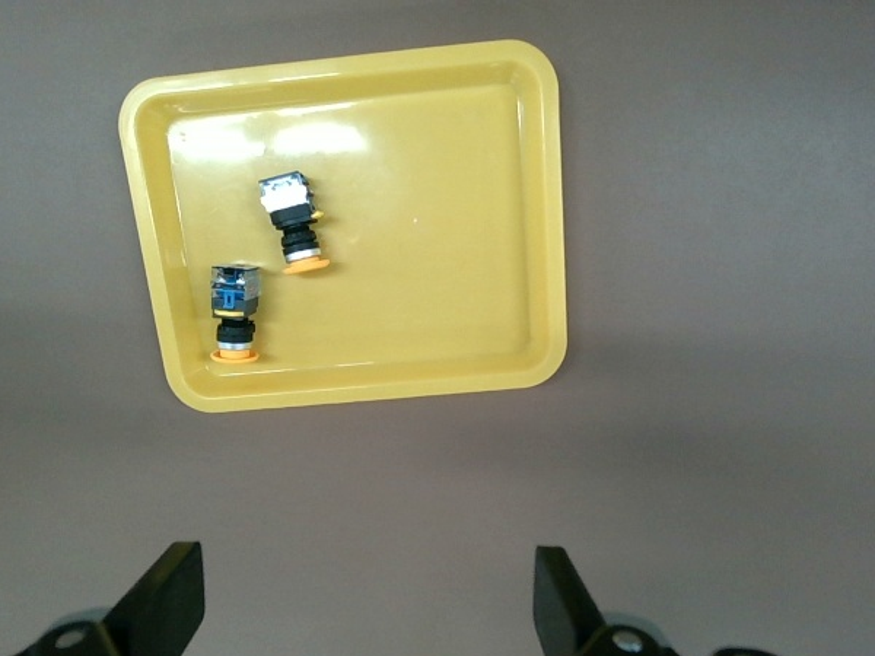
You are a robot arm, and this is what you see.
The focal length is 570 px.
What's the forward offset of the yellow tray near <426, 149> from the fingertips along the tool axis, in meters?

approx. 0.31 meters

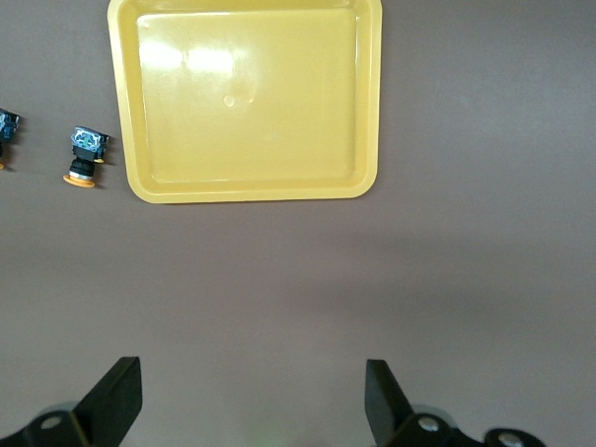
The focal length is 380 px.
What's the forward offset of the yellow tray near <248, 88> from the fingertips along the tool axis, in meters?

approx. 0.37 meters

